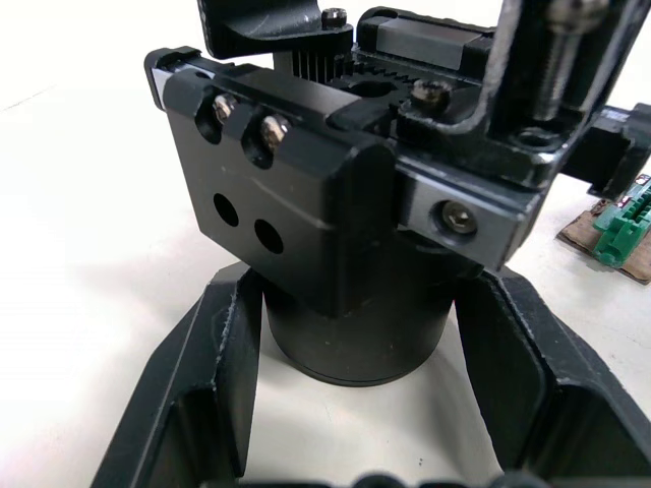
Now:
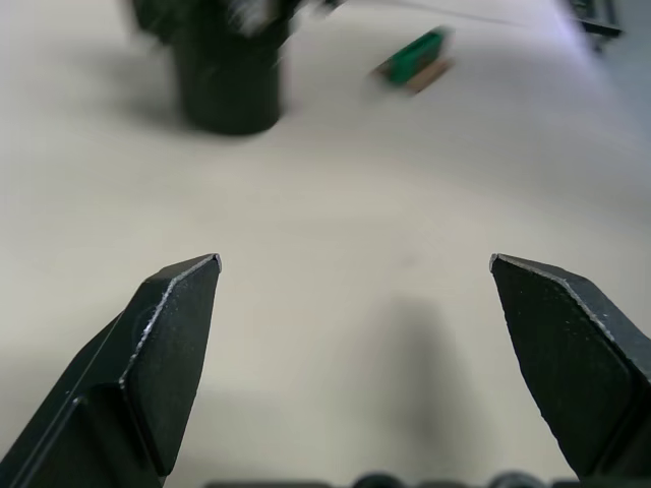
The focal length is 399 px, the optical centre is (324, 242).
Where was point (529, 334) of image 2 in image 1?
on the gripper
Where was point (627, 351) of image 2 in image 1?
on the gripper
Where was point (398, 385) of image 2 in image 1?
out of view
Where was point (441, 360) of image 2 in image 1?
out of view
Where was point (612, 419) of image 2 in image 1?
on the gripper
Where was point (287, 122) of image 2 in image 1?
hidden
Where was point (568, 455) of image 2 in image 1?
on the gripper
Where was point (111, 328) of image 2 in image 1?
on the gripper
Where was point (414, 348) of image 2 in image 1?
out of view
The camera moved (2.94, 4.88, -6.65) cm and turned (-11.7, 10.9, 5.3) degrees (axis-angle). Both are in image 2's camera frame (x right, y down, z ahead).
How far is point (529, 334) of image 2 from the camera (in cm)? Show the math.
In image 1: it moves with the camera, so can't triangulate
Depth by eye ≈ 8.3 cm
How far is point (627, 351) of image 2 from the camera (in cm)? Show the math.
In image 1: it moves with the camera, so can't triangulate
Depth by eye ≈ 5.9 cm
